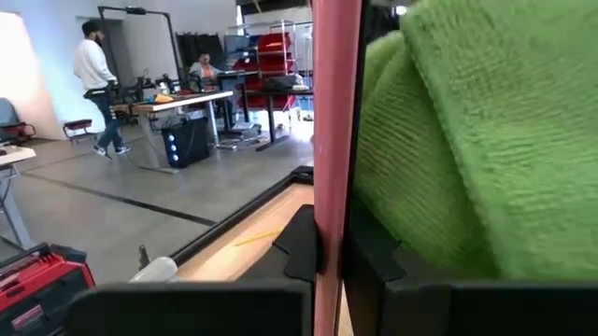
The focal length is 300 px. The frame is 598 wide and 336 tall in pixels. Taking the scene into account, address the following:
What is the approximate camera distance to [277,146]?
437.9 centimetres

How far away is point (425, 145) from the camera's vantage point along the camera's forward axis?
82mm

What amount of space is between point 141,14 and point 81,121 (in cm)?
199.2

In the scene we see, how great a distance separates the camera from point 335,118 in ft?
0.226

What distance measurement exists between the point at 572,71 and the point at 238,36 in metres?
4.935

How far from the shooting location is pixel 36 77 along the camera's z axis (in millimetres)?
4429

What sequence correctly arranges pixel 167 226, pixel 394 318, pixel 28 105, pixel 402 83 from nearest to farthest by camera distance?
pixel 394 318
pixel 402 83
pixel 167 226
pixel 28 105

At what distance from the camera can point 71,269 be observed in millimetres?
1354

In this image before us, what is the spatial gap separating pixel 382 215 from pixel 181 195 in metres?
3.135

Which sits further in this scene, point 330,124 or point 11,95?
point 11,95

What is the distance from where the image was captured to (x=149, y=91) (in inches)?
143.56

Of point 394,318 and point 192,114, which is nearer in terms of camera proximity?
point 394,318

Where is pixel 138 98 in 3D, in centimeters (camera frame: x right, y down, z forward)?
(-195.9, -87.6, 361.6)

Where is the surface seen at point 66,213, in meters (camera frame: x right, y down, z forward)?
(-2.158, 0.388, 2.750)

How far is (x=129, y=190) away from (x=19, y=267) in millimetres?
1962

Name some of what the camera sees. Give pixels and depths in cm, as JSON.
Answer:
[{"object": "pink phone", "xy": [335, 140], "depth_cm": 7.1}]

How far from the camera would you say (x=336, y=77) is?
6.5 cm

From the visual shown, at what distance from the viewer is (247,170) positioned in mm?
3506
